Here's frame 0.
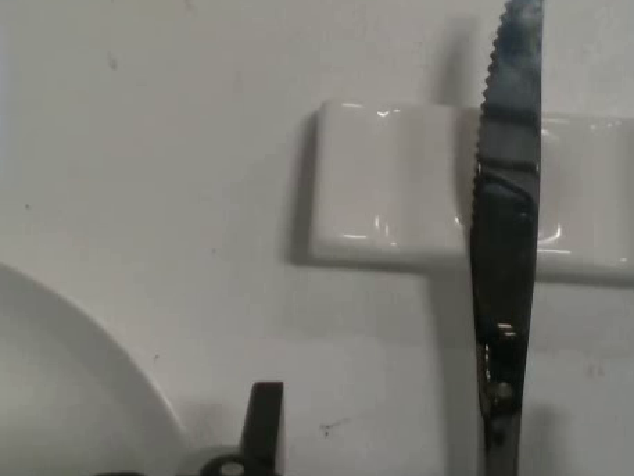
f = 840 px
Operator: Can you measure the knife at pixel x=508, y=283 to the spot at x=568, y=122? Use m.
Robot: About 0.05 meters, straight-line.
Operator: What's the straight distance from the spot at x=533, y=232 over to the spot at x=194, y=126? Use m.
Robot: Roughly 0.10 meters.
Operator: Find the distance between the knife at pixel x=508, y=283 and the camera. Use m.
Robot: Around 0.22 meters.
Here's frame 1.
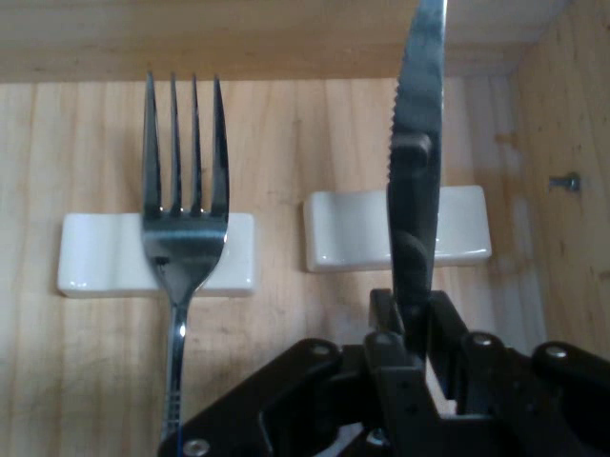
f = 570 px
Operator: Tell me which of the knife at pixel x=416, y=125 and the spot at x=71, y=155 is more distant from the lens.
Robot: Looks like the spot at x=71, y=155.
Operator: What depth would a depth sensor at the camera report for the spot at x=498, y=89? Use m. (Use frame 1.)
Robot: About 0.26 meters.
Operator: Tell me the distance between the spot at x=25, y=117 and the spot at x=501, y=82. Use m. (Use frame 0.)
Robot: They're about 0.13 meters apart.
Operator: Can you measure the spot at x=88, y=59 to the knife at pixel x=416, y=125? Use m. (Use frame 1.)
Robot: About 0.15 meters.
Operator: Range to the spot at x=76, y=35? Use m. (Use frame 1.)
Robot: It's roughly 0.22 meters from the lens.
